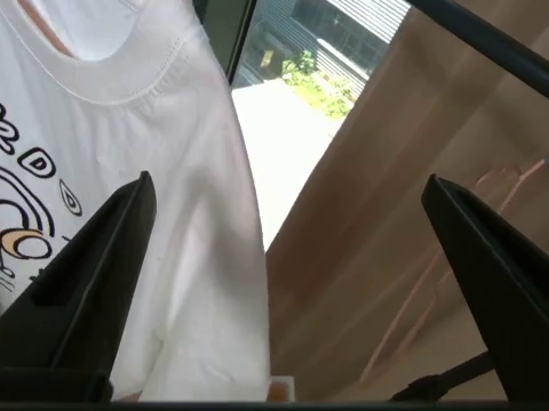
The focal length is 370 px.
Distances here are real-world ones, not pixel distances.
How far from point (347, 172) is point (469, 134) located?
0.857ft

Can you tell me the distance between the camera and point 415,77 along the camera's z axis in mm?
649

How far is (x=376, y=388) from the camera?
3.280 ft

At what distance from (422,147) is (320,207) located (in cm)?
29.9

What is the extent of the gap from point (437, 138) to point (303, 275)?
54.8cm

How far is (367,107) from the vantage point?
723 mm

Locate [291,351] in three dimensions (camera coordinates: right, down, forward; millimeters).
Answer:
(56, 499, 1261)

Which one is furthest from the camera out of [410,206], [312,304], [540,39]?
[312,304]

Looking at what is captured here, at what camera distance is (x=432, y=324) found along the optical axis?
77.9 cm

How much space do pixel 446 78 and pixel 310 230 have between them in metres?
0.484

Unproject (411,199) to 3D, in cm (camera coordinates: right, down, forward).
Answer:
(26.3, -1.2, 71.9)

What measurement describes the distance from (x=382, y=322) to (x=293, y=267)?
0.964ft

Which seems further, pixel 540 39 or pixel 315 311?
pixel 315 311

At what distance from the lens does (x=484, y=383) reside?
0.716 meters

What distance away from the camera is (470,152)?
62.1 cm

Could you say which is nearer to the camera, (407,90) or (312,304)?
(407,90)

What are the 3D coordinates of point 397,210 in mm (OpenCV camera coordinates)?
(247, 11, 750)

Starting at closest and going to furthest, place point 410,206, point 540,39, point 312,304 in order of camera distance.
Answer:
point 540,39
point 410,206
point 312,304

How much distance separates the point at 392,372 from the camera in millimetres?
931

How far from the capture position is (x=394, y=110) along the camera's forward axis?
68.9 centimetres

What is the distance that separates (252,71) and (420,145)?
756 millimetres

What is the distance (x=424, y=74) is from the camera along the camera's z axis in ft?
2.091
